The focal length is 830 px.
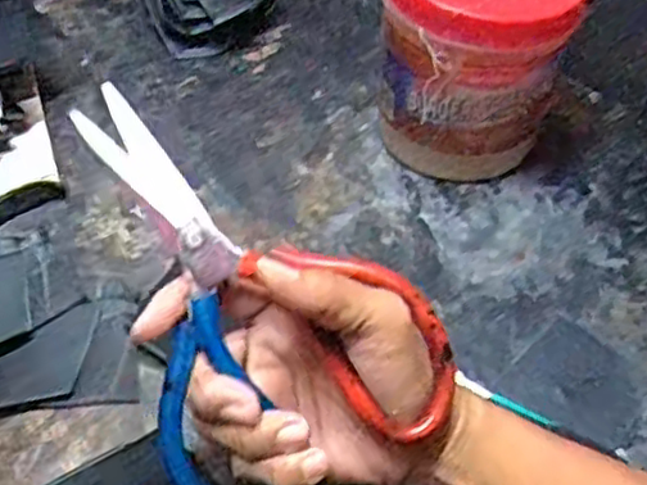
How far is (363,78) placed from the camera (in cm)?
60.4

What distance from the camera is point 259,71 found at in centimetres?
61.5

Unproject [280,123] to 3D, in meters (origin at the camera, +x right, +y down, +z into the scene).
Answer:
(-0.030, -0.082, 0.577)

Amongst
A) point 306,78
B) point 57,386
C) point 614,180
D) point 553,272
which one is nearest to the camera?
point 57,386

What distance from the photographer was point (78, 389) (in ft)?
1.42

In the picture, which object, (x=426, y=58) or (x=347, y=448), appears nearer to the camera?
(x=347, y=448)

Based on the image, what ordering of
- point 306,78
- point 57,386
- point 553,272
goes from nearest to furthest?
point 57,386, point 553,272, point 306,78

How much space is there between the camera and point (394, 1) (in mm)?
467

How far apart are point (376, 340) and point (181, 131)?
300mm

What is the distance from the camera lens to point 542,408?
0.43 meters

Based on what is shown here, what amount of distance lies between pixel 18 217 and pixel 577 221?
342mm

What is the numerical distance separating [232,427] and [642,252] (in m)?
0.30

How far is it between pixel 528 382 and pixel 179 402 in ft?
0.66

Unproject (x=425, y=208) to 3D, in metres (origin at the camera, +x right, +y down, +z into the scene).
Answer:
(0.065, -0.022, 0.530)

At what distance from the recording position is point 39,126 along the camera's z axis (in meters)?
0.54

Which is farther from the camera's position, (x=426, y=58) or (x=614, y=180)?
(x=614, y=180)

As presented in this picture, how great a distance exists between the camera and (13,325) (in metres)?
0.44

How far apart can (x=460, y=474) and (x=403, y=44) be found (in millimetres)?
247

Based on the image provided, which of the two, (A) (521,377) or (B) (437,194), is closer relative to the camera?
(A) (521,377)

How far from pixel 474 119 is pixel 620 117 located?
0.14 meters

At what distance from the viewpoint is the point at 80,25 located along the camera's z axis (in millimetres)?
647

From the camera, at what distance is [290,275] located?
0.31m

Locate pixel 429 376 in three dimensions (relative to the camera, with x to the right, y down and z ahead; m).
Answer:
(0.043, 0.055, 0.341)
